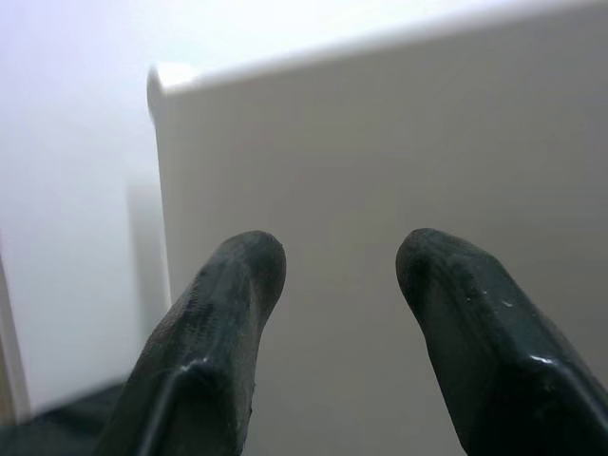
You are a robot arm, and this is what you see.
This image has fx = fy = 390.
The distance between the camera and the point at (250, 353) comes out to 70 mm.
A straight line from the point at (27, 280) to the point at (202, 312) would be 574 mm long.
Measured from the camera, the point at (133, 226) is 589 mm away.
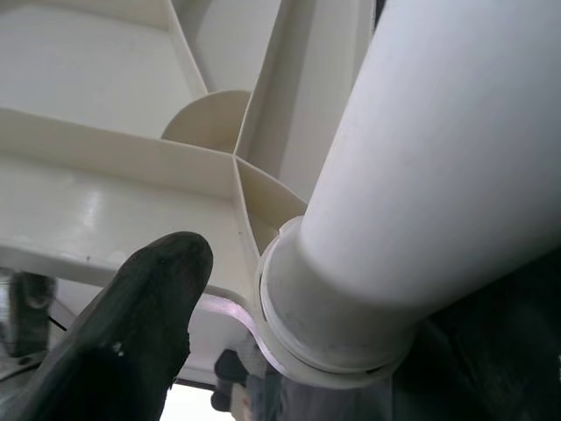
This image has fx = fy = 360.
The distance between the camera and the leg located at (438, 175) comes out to 56 mm.
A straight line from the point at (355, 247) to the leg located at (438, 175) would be 18 mm long.
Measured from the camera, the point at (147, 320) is 65 mm away.
